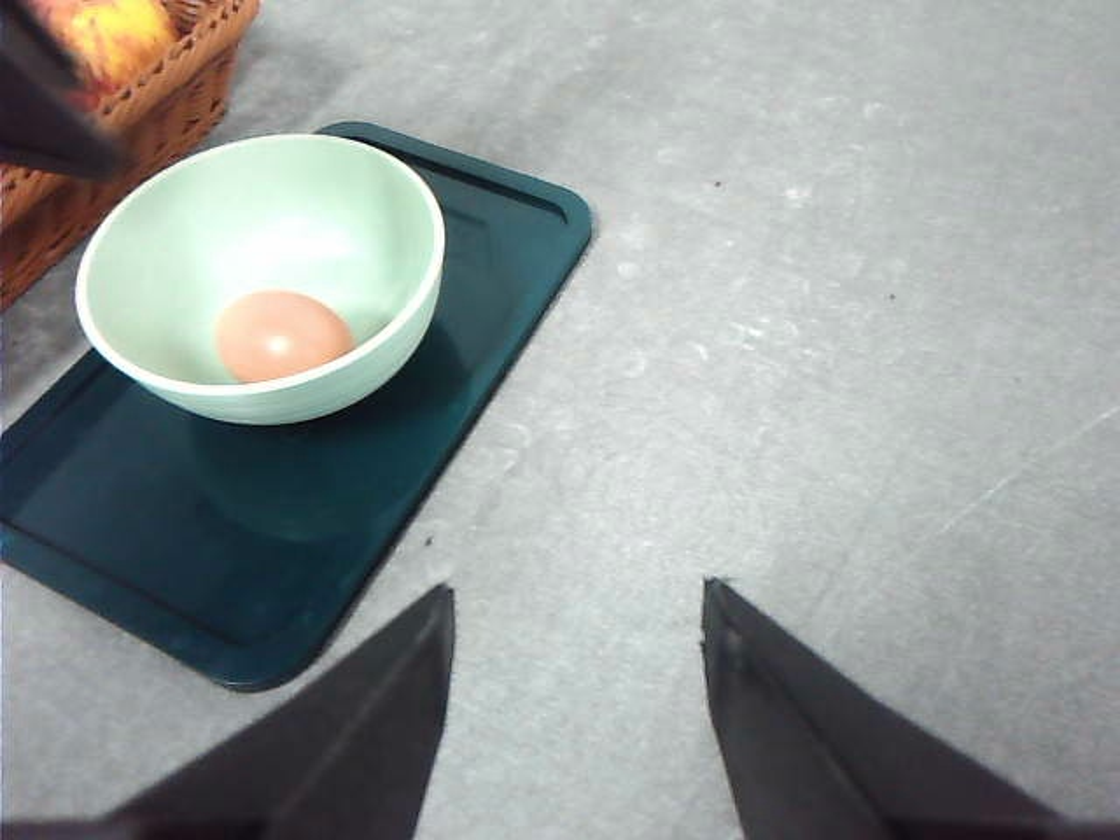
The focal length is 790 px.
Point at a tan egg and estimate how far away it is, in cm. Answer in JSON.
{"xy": [282, 335], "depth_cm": 30.3}
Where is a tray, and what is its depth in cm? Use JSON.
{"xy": [177, 545], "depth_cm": 29.7}
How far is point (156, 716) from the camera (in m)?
0.267
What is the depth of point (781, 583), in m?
0.294
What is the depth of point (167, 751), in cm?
26.1
